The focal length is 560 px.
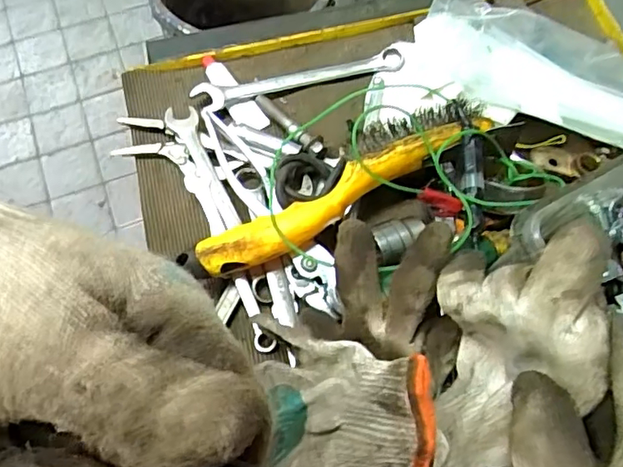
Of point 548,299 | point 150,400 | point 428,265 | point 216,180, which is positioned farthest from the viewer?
point 216,180

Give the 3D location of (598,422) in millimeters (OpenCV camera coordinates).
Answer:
(139, 92, 270)

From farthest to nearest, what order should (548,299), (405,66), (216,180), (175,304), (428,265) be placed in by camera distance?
1. (405,66)
2. (216,180)
3. (428,265)
4. (548,299)
5. (175,304)

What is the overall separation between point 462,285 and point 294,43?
299mm

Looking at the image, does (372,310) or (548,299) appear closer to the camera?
(548,299)

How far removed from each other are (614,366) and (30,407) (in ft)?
0.82

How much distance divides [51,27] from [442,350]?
1.85m

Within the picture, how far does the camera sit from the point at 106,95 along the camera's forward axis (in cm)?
170.7

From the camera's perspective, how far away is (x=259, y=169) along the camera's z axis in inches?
17.99

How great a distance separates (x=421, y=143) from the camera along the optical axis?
0.41m

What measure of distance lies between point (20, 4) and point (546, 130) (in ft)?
6.39

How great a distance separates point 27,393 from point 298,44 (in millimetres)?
437

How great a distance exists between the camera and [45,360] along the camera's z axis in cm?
14.3

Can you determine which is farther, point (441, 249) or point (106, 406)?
point (441, 249)

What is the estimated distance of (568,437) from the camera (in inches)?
10.46

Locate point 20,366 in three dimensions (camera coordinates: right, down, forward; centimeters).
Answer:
(-7.5, 3.4, 14.3)

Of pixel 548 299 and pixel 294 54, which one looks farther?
pixel 294 54

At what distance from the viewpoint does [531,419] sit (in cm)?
27.5

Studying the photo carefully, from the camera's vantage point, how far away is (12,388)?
14.4 cm

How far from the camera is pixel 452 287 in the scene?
32.9cm

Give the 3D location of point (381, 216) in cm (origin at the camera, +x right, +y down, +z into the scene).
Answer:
(5.6, -1.4, 44.8)

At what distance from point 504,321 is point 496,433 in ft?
0.21

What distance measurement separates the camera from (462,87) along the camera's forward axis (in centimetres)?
44.5
